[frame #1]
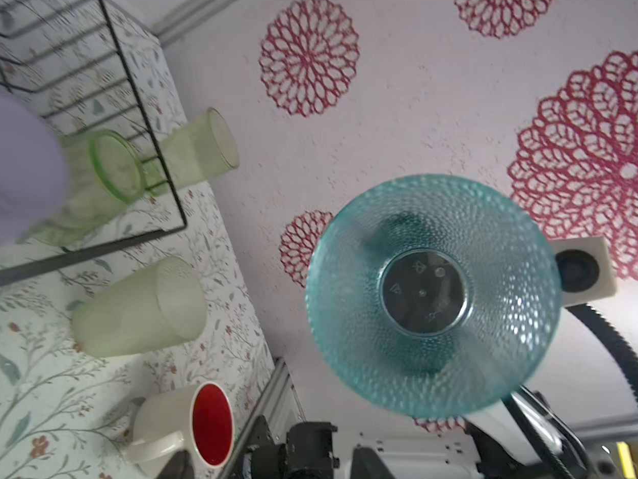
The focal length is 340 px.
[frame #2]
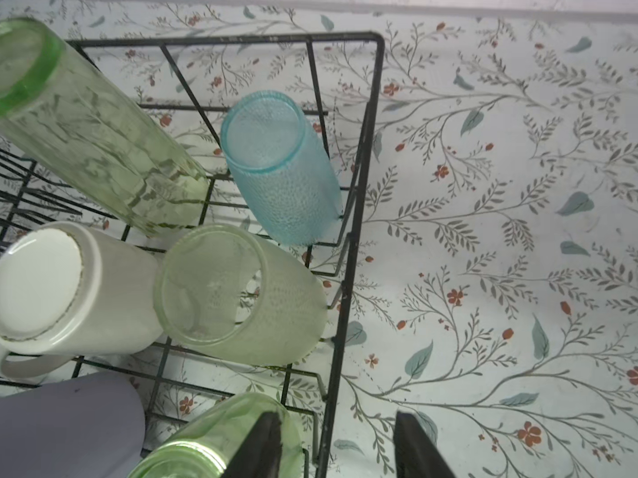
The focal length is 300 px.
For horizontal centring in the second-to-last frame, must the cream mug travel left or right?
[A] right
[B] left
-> [A] right
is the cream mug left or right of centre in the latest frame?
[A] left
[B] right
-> [A] left
